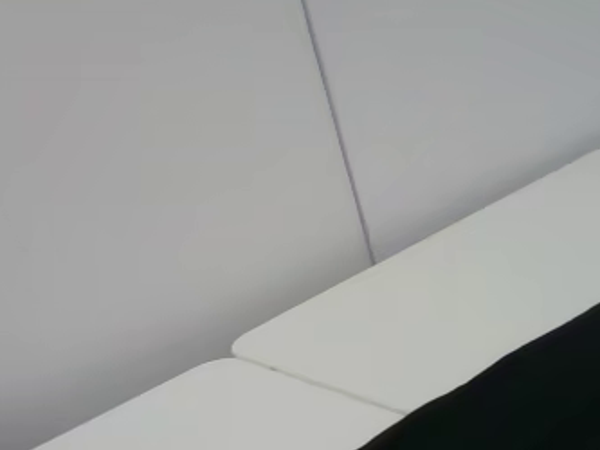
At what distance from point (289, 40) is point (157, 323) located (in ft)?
0.846

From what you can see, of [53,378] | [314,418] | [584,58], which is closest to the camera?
[314,418]

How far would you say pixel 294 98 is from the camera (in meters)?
0.925

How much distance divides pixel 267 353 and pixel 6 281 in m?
0.206

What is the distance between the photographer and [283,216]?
3.074 ft

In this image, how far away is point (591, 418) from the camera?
1.969 feet

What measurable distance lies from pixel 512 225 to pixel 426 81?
0.497 feet

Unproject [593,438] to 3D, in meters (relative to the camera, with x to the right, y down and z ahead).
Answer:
(0.155, 0.113, 0.579)

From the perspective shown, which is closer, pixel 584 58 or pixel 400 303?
pixel 400 303

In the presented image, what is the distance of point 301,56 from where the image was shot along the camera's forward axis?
0.923m

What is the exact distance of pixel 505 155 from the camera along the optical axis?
105.4 centimetres

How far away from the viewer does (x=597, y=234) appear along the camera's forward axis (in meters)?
0.874

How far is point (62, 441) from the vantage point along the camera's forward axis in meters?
0.783

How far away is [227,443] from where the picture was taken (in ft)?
2.295

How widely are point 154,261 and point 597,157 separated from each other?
459 millimetres

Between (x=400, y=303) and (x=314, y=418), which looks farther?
(x=400, y=303)

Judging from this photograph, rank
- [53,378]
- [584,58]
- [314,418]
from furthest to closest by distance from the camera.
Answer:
[584,58]
[53,378]
[314,418]

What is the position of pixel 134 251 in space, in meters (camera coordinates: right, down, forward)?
(-0.133, 0.021, 0.872)

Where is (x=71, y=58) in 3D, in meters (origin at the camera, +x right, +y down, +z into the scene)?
(-0.172, -0.125, 0.825)

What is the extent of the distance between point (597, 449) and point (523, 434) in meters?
0.046

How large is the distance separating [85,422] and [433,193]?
0.381m

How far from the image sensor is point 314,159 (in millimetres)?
944

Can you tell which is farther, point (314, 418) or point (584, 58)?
point (584, 58)
